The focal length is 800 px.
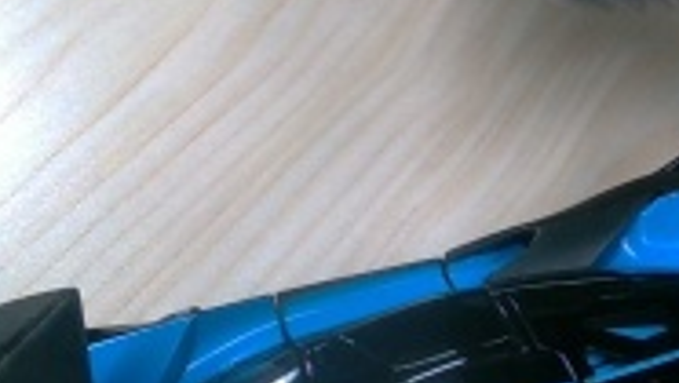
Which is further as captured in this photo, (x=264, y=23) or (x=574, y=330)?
(x=264, y=23)

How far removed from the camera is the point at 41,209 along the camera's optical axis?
5.98 inches

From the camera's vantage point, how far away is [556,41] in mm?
181

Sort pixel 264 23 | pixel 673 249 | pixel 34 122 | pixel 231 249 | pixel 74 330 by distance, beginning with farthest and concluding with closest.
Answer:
pixel 264 23 → pixel 34 122 → pixel 231 249 → pixel 673 249 → pixel 74 330

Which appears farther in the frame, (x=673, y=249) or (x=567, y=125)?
(x=567, y=125)

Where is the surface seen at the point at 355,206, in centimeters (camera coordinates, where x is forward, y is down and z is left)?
(15.0, 0.3, -0.3)

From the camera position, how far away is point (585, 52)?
0.586 feet

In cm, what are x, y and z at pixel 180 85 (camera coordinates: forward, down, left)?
(17.4, -2.2, 3.3)

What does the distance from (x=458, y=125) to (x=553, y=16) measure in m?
0.04

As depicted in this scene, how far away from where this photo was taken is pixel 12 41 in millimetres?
184

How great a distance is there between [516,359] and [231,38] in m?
0.12

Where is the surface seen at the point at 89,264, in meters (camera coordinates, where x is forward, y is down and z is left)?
(0.143, 0.013, 0.044)

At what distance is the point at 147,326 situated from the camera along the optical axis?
0.10 meters

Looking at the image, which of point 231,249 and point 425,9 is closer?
point 231,249

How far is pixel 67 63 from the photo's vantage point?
17.9cm

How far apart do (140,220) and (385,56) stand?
2.58 inches

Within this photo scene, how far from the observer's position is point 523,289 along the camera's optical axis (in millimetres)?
99

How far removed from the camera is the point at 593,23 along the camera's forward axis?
186 mm

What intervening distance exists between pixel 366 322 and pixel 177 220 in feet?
0.20

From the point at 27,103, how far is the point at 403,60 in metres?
0.08

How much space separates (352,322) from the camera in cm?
10.2

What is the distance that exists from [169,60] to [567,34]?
9.0 cm

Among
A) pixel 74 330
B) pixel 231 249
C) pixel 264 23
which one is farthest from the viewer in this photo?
pixel 264 23
